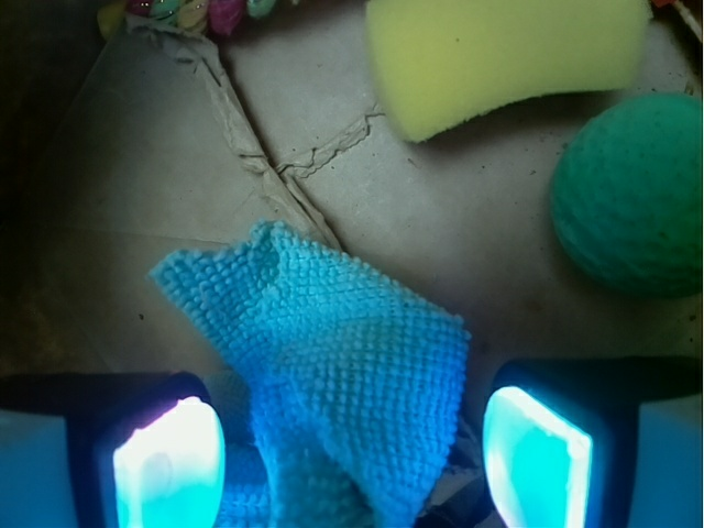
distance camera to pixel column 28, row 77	0.10 metres
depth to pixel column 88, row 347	0.12 metres
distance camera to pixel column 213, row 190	0.10 metres
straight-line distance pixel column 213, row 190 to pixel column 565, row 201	0.09 metres
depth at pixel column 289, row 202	0.10 metres
